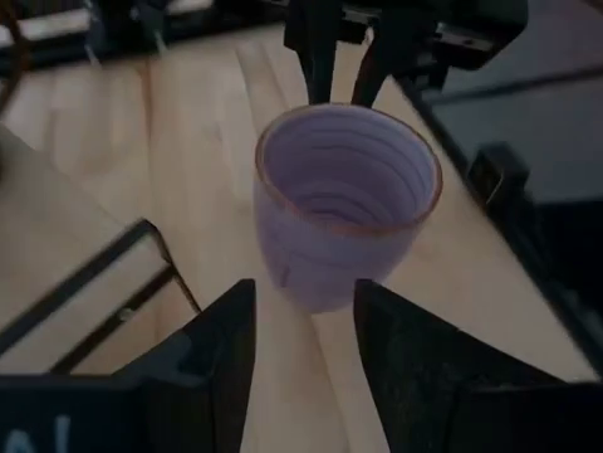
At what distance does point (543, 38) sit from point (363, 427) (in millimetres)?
2605

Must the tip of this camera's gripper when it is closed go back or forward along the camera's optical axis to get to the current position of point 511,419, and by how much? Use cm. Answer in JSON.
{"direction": "back", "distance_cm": 6.0}

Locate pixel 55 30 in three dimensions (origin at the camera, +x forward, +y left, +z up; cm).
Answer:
(66.4, 41.9, 33.4)

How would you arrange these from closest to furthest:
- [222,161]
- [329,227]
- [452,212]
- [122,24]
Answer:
[329,227]
[452,212]
[222,161]
[122,24]

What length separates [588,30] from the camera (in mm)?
2295

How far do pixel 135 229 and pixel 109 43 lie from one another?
1.820 ft

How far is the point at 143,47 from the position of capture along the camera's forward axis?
0.63 meters

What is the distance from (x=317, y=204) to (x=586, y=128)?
2.03 meters

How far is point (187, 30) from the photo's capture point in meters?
0.64

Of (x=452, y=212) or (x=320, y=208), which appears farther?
(x=452, y=212)

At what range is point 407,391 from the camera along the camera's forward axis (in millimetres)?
76

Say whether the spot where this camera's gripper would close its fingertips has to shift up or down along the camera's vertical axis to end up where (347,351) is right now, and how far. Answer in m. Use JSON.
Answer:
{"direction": "down", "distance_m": 0.082}

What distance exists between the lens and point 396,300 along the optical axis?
0.09 meters

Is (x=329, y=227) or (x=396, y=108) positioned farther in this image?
(x=396, y=108)

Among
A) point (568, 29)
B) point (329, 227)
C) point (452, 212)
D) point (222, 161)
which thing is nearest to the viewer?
point (329, 227)

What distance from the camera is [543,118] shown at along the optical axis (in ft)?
6.13

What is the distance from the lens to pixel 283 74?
57.9cm

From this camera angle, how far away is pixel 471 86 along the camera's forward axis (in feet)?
6.66

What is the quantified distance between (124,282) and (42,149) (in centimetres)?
39.5

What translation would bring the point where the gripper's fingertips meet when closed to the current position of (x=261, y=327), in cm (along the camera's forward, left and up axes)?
(23.9, 3.7, -6.7)

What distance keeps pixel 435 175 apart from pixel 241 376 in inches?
5.97

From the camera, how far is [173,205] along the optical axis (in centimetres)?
43.4

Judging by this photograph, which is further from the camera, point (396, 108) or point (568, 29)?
point (568, 29)

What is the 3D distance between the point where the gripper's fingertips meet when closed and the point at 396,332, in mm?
34

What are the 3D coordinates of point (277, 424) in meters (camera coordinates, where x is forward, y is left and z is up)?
(0.301, 0.019, -0.148)

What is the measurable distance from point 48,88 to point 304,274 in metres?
0.58

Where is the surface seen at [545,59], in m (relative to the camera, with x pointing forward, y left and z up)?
(2.147, -1.238, 0.847)
